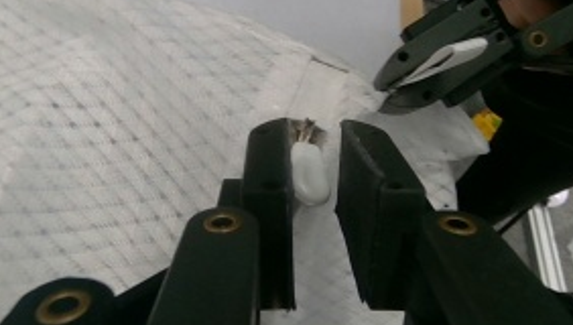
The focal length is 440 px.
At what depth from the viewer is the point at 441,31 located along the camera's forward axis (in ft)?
0.535

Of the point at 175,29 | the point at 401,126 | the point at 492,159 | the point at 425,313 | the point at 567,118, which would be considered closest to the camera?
the point at 425,313

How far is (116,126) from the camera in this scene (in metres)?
0.147

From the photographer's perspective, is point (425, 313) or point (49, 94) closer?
point (425, 313)

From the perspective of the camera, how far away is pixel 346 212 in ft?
0.346

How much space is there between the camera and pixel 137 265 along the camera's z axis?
146mm

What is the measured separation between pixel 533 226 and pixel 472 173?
974 mm

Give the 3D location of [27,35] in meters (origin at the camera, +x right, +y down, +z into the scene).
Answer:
(-0.090, -0.044, 0.152)

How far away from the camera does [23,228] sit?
138mm

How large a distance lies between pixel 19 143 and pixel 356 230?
0.118 metres

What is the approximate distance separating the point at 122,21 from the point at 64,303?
0.356 feet

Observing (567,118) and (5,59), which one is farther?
(567,118)

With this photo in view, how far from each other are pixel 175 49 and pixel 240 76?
0.022 metres

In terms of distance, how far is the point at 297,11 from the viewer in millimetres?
250

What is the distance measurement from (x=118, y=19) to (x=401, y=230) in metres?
0.115

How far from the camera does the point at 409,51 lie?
0.162 metres

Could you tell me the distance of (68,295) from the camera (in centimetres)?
6.1

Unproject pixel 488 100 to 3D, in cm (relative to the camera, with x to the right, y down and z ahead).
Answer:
(11.5, -3.5, 25.0)

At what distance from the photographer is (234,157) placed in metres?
0.148

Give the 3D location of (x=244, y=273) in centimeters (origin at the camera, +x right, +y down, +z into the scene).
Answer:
(-0.6, 1.6, 6.4)

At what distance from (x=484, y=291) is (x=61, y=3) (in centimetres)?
15.3

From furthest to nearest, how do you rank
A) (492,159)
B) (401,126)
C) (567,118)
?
1. (492,159)
2. (567,118)
3. (401,126)
